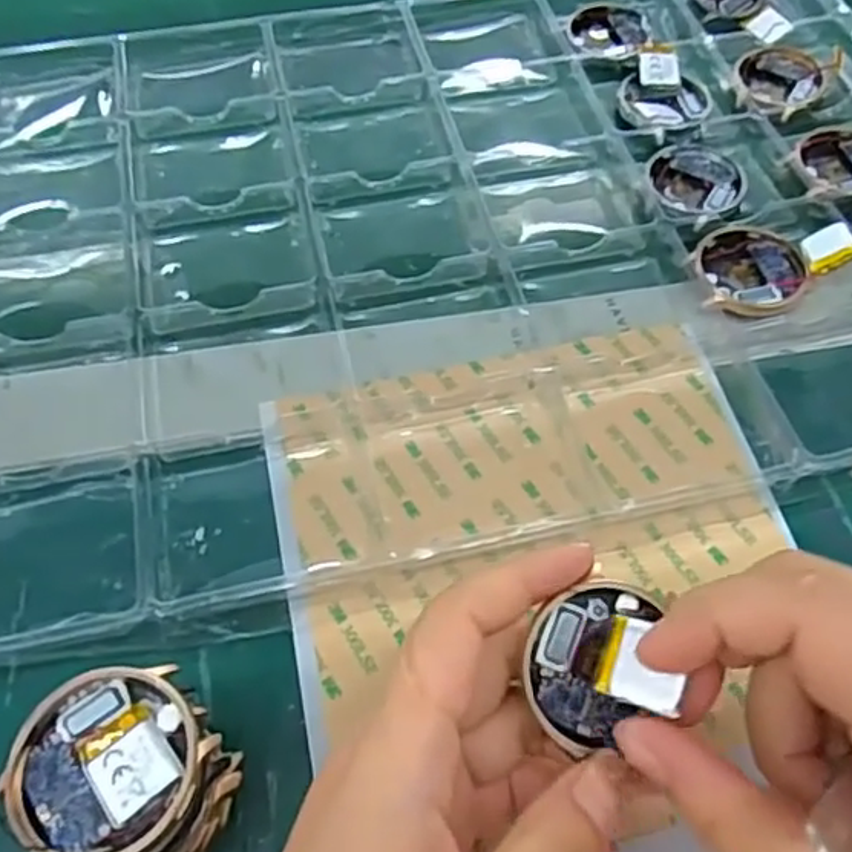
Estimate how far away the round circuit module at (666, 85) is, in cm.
41.7
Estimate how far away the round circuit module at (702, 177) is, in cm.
38.7
